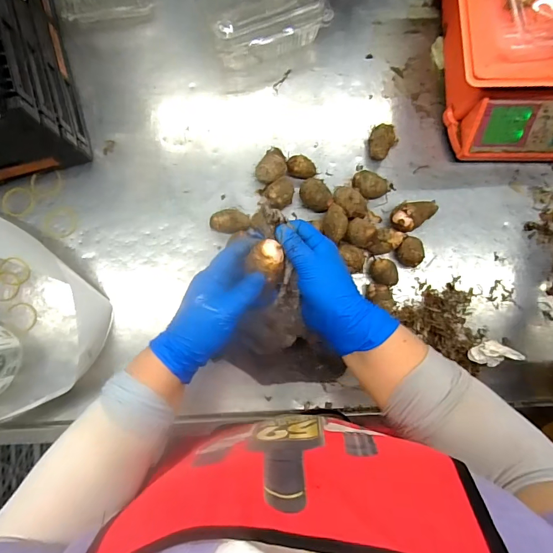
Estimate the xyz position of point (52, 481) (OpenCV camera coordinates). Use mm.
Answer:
(-181, 166, 309)

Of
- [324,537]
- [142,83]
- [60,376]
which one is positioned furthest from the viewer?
[142,83]

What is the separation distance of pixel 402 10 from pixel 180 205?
469mm

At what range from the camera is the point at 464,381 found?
0.351 m

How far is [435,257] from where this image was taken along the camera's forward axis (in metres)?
0.564

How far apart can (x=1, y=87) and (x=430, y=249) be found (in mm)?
560

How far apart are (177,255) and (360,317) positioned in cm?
29.8

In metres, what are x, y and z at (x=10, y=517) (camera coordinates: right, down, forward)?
(-0.208, 0.189, 0.299)

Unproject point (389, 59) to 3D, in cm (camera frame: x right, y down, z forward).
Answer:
(17.4, -33.6, 59.1)

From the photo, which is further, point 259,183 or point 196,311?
point 259,183

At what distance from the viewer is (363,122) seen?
582mm

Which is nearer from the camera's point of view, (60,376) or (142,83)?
(60,376)

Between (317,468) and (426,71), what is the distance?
0.596m

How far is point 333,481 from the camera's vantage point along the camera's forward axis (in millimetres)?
229

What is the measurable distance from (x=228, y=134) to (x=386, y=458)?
485mm

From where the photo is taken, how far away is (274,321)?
16.80 inches

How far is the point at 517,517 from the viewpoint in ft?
0.725

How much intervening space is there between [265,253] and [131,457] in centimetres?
21.6

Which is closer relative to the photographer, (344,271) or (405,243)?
(344,271)

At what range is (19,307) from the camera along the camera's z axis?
21.25 inches

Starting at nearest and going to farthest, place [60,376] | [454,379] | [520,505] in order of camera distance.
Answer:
[520,505]
[454,379]
[60,376]

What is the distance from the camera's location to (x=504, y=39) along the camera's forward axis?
461mm

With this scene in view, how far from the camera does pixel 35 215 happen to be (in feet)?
1.817
